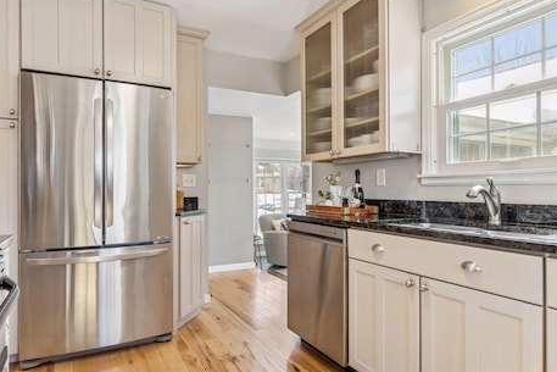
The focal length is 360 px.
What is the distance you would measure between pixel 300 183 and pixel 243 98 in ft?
11.7

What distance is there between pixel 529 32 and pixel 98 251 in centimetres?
278

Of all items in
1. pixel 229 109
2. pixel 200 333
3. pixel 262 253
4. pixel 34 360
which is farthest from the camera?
pixel 262 253

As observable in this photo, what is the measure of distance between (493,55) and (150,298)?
264cm

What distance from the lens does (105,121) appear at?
90.5 inches

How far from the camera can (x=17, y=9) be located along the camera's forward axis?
2.18 metres

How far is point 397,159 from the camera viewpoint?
2.53 metres

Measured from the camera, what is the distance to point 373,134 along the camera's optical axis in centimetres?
237

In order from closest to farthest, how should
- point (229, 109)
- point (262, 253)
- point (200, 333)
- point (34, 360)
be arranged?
1. point (34, 360)
2. point (200, 333)
3. point (229, 109)
4. point (262, 253)

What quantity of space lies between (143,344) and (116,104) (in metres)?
1.67

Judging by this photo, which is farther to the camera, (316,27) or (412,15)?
(316,27)

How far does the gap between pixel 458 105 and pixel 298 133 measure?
4.67m

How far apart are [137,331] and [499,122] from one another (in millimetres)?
2601

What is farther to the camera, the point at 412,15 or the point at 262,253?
the point at 262,253

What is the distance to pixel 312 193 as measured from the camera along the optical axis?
11.1 ft

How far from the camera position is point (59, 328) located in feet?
7.10

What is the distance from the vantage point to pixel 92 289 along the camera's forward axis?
7.37 ft

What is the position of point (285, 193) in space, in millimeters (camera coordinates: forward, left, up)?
(7296, -132, -153)

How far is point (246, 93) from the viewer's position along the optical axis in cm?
384

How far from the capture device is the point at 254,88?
12.2 ft

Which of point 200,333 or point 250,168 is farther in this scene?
point 250,168

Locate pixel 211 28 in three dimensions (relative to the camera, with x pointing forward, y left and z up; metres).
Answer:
(3.08, 0.58, 1.35)

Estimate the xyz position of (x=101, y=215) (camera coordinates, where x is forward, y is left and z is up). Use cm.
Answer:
(228, 116, -19)
